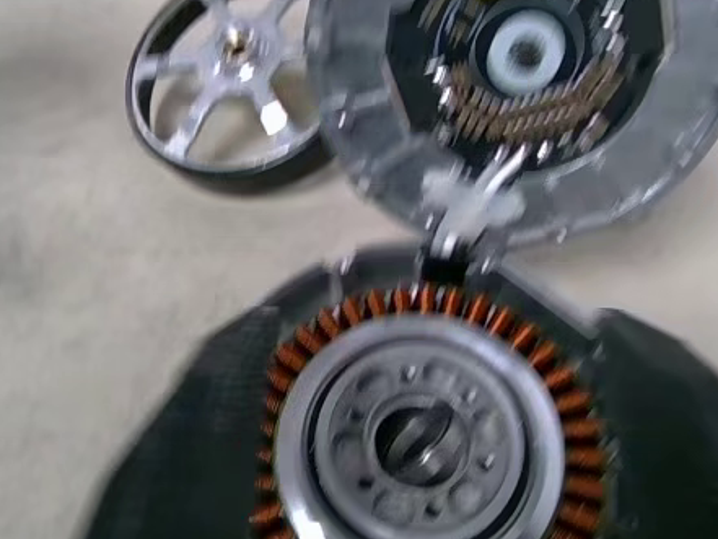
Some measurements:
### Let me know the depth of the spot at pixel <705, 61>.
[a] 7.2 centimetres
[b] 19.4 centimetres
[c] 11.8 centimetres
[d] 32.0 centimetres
[c] 11.8 centimetres

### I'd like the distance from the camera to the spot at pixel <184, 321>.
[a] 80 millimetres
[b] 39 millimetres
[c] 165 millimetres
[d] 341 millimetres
[c] 165 millimetres

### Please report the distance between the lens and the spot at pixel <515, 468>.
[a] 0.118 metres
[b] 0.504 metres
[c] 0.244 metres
[a] 0.118 metres

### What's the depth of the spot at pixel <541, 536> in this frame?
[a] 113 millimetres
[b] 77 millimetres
[a] 113 millimetres

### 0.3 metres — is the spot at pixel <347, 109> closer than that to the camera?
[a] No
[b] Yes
[b] Yes

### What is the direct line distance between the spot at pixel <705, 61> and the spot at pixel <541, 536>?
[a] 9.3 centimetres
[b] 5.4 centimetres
[a] 9.3 centimetres

